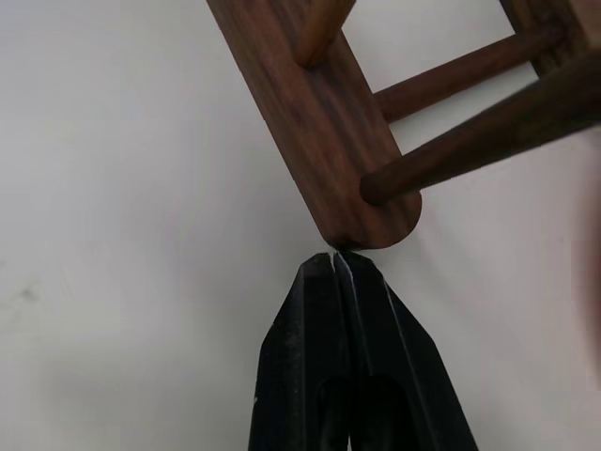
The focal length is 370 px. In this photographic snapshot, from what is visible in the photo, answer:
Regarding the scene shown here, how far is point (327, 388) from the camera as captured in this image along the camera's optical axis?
58mm

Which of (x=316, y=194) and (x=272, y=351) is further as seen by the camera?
(x=316, y=194)

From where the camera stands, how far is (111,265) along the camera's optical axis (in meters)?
0.098

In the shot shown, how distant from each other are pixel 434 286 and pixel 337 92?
6.2 centimetres

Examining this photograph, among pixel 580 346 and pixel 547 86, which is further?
pixel 580 346

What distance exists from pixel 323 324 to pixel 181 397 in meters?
0.052

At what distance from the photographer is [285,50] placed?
9.5 centimetres

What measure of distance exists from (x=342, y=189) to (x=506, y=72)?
8.4 centimetres

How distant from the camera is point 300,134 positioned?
9.4 cm

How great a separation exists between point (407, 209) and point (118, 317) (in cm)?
8.0

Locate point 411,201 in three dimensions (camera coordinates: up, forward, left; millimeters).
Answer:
(6, 96, -30)

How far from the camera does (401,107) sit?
4.42 inches

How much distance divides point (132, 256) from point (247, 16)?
0.233ft

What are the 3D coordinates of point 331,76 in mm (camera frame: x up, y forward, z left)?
(39, 96, -9)

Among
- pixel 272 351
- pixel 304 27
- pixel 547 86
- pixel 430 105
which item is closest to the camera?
pixel 547 86

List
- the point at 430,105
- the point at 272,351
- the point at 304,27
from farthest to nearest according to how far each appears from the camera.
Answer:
the point at 430,105 > the point at 304,27 > the point at 272,351

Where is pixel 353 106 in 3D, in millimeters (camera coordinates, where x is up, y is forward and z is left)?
(31, 96, -15)

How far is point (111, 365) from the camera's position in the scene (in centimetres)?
9.5

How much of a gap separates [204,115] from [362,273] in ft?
0.213

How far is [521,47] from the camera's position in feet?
0.425

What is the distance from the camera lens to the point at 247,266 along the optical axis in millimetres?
103

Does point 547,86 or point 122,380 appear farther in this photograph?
point 122,380

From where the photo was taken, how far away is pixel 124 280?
0.098 m
